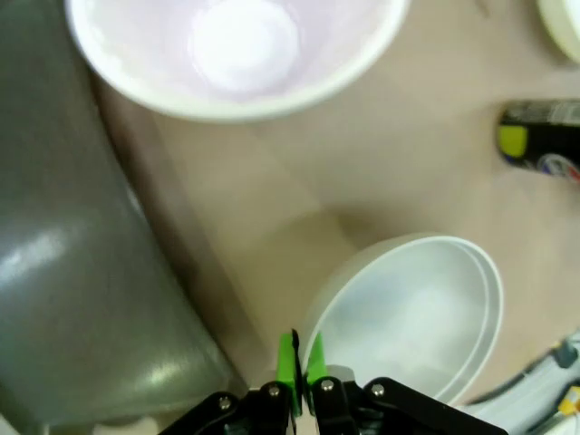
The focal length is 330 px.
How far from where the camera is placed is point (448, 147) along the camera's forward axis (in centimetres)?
21.1

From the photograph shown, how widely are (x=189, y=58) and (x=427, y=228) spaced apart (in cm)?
19.5

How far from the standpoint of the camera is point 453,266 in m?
0.144

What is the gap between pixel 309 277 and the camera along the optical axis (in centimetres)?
21.8

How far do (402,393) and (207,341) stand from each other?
0.161 metres

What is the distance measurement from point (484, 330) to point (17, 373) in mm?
353

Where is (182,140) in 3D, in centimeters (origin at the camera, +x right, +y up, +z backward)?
(-5.7, 4.8, -17.8)

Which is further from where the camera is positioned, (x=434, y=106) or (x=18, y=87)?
(x=434, y=106)

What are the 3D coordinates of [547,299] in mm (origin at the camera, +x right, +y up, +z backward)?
(319, -90, -296)

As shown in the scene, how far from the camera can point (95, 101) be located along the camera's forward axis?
15.9cm

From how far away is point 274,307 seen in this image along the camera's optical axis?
22.0cm

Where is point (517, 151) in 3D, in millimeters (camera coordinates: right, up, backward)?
(169, 53, -191)

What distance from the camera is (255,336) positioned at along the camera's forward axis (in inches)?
8.86

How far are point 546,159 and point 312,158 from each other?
161 mm

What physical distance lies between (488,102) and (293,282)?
20.2cm

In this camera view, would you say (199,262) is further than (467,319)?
Yes

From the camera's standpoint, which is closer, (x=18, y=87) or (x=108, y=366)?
(x=18, y=87)

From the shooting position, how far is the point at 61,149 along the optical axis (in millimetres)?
160

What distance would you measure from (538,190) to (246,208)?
26.9cm

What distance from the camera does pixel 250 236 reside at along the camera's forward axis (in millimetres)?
203

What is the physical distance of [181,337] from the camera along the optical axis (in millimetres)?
214
